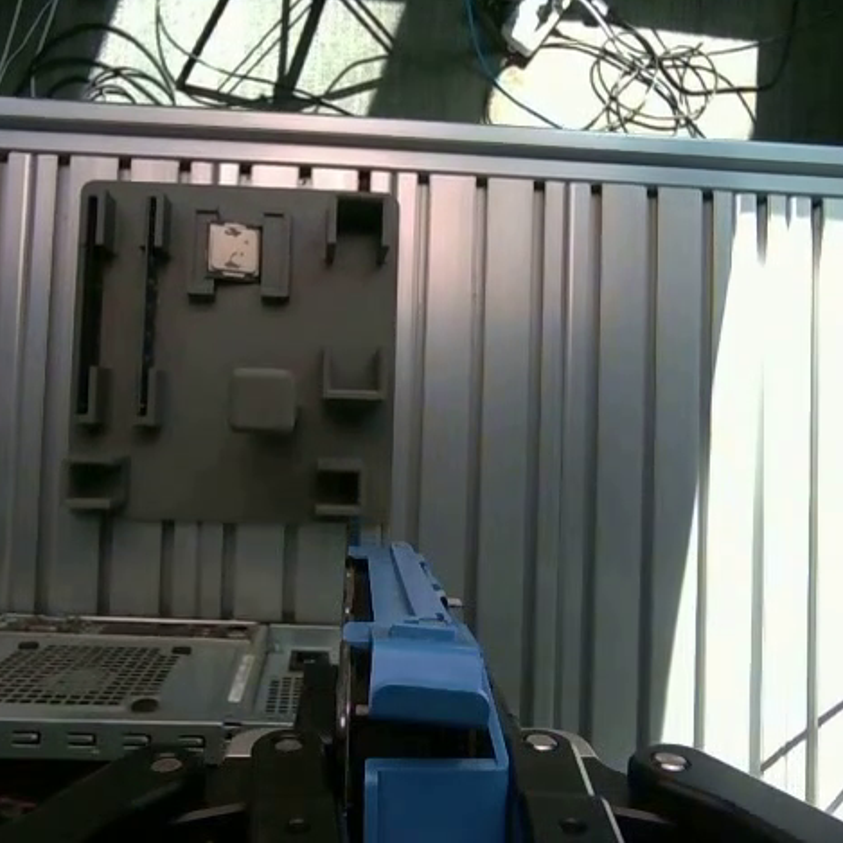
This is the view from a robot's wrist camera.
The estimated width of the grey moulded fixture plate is 20 cm.
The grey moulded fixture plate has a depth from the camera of 32 cm.
